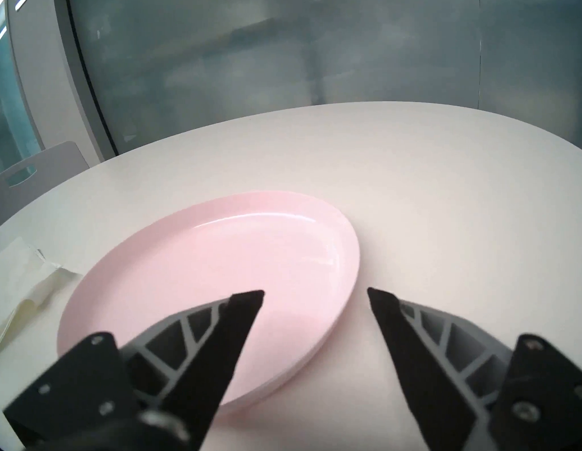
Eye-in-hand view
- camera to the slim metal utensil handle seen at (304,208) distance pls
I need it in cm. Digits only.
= Not found
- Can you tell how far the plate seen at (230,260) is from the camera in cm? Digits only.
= 19.9
